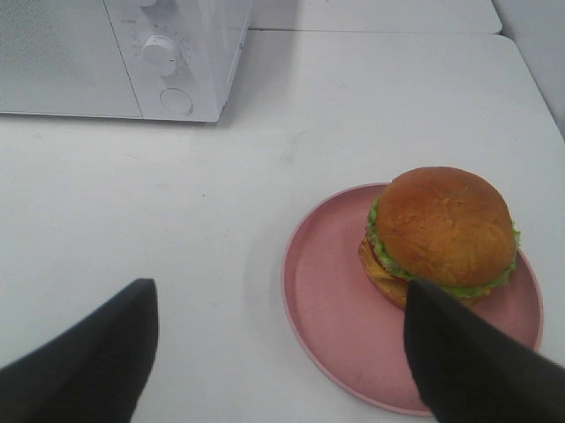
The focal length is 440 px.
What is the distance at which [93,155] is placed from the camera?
515mm

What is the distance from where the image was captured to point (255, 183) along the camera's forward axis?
1.573 ft

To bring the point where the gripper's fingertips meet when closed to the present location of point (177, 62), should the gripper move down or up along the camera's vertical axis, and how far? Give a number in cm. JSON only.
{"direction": "up", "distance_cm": 16.8}

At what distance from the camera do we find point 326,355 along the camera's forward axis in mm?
355

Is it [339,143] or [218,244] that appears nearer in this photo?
[218,244]

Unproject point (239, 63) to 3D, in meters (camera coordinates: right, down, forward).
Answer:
(-0.062, -0.189, 0.634)

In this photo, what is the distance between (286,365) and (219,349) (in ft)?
0.185

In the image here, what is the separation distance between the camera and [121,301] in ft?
0.327

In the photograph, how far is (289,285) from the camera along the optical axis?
0.386m

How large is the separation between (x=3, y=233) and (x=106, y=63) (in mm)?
204

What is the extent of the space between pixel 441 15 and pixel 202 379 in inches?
25.43

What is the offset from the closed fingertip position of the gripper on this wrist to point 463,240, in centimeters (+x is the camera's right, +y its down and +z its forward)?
(12.7, 0.0, 19.3)

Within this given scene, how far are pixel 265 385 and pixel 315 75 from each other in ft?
1.368

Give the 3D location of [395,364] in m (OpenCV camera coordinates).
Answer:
(0.088, 0.133, 0.349)

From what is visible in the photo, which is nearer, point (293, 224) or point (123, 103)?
point (293, 224)

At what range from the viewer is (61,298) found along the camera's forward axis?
39.5 centimetres

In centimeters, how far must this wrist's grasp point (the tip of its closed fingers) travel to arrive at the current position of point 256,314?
27.0

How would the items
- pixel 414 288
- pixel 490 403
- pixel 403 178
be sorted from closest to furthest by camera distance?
1. pixel 490 403
2. pixel 414 288
3. pixel 403 178

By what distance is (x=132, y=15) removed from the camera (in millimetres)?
432

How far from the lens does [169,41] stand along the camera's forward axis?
0.444m

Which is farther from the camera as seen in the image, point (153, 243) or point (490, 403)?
point (153, 243)

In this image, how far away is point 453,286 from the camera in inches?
12.62

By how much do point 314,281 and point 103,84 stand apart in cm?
32.3

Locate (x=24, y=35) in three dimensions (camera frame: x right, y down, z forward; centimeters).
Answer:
(-26.8, -16.6, 46.1)

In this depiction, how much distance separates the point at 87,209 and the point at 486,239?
1.237ft

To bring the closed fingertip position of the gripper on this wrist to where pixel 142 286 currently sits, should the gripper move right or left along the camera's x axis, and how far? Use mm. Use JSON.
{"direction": "left", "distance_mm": 34}

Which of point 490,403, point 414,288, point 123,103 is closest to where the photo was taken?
point 490,403
